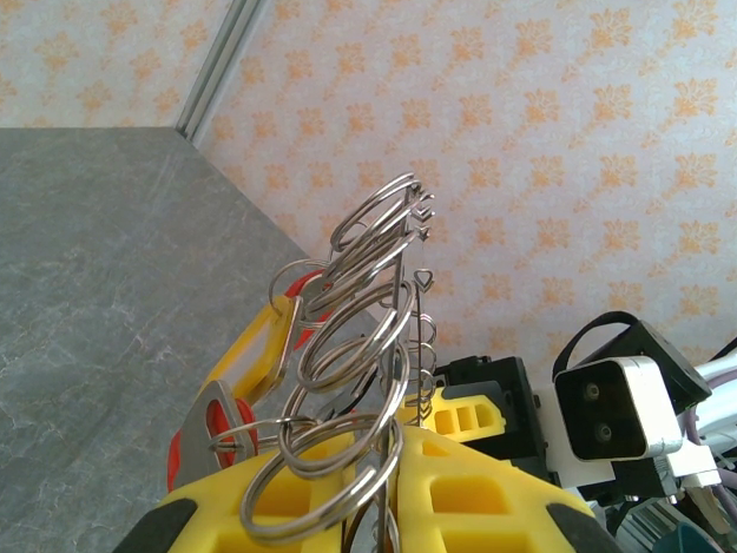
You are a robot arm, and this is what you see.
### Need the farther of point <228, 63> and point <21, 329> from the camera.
point <228, 63>

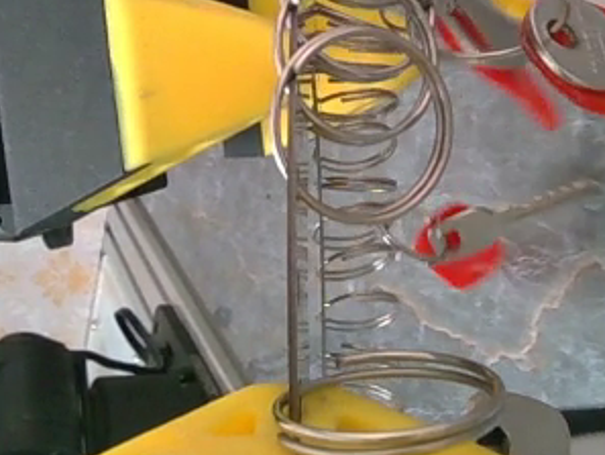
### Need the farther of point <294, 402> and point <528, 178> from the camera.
point <528, 178>

